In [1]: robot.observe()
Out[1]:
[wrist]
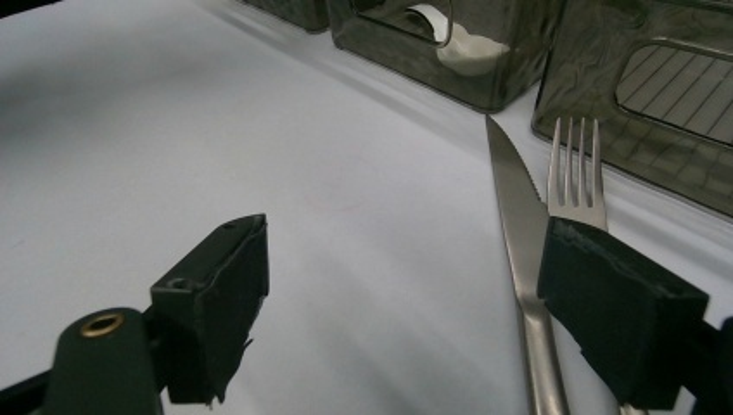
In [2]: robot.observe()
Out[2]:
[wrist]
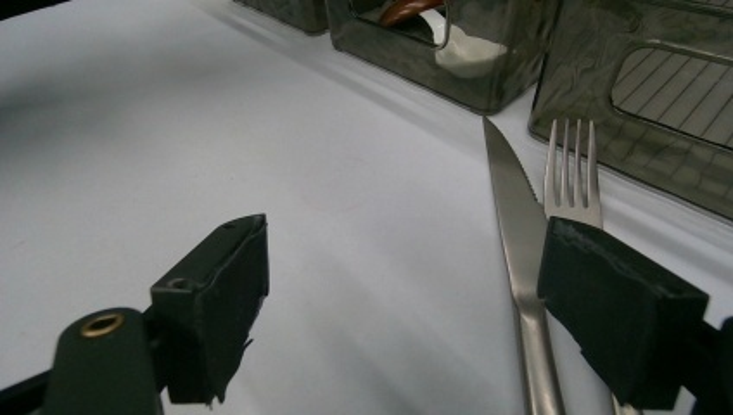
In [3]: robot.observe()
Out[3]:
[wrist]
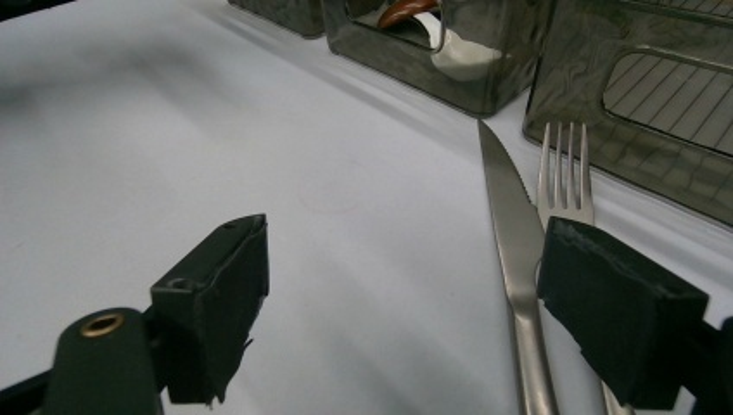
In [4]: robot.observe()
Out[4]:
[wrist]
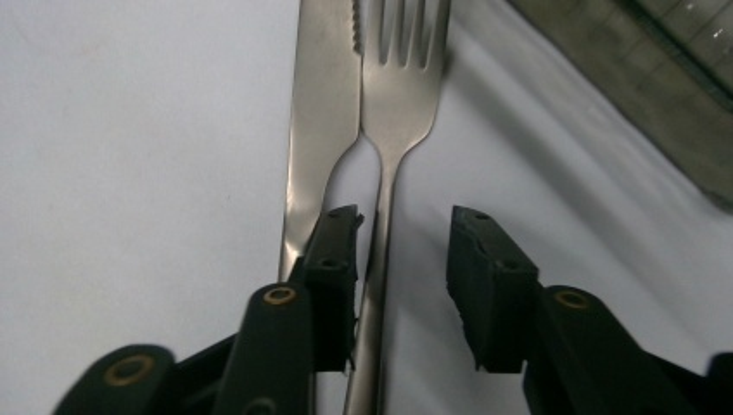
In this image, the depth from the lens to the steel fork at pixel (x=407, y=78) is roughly four inches.
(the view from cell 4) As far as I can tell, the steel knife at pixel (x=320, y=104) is four inches from the camera.
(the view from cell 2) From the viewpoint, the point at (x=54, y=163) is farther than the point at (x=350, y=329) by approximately four inches.
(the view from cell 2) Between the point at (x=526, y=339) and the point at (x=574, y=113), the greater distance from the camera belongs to the point at (x=574, y=113).
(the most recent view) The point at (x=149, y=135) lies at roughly five inches from the camera.
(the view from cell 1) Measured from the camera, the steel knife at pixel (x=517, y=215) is seven inches away.
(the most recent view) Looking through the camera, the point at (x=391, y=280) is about five inches away.
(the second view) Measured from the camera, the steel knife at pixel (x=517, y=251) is six inches away.
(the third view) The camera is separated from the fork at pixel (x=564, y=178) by seven inches.
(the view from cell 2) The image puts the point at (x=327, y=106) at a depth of nine inches.
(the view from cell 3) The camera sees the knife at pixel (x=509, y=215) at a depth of seven inches.
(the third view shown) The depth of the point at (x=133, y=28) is fifteen inches.
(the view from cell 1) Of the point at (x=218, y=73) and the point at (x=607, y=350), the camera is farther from the point at (x=218, y=73).
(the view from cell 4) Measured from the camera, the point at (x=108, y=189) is five inches away.
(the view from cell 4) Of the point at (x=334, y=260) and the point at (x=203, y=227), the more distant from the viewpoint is the point at (x=203, y=227).
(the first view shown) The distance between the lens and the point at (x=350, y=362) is five inches.
